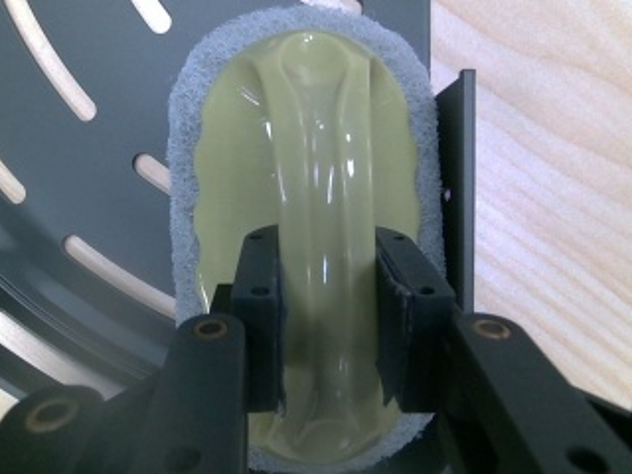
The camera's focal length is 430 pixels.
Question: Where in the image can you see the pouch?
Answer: Not in frame

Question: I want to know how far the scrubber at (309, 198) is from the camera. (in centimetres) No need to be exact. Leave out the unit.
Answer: 9

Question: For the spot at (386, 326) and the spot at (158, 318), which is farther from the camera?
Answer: spot at (158, 318)

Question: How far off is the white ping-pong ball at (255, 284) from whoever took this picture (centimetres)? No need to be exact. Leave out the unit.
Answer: No white ping-pong ball in this image

